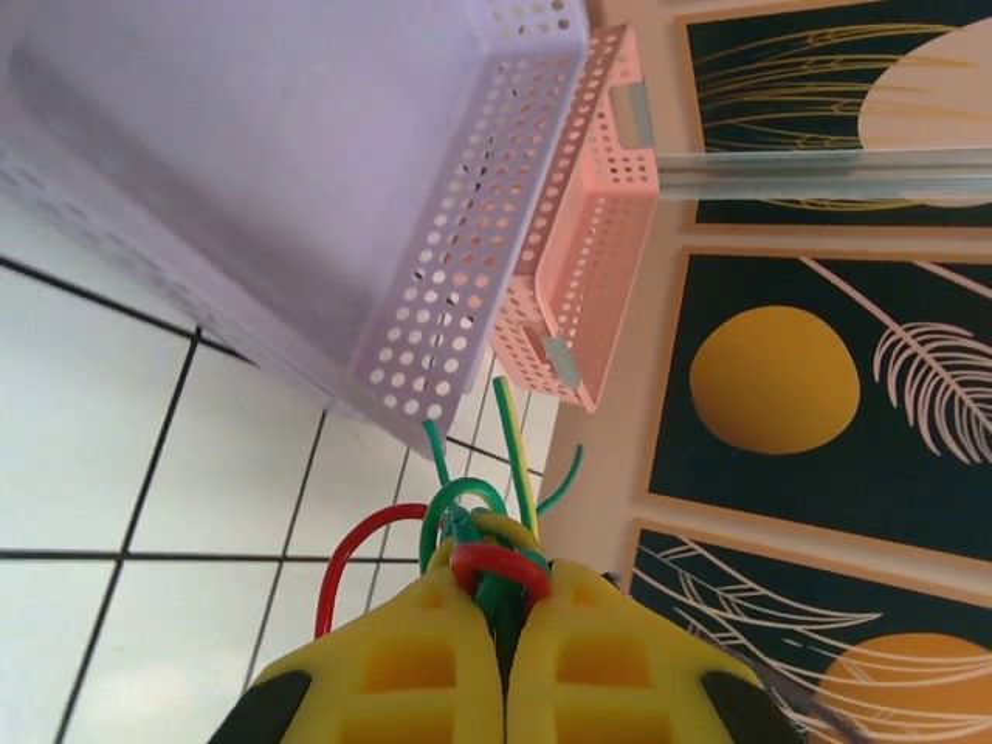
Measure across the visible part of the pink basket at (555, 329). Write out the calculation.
Physical size ≈ 31.9 cm
Edges: (539, 391), (636, 54)
Size in pixels = √((636 - 539)² + (391 - 54)²) = 351 px
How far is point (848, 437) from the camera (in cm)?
65.6
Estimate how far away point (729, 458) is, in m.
0.70
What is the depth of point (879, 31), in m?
0.54
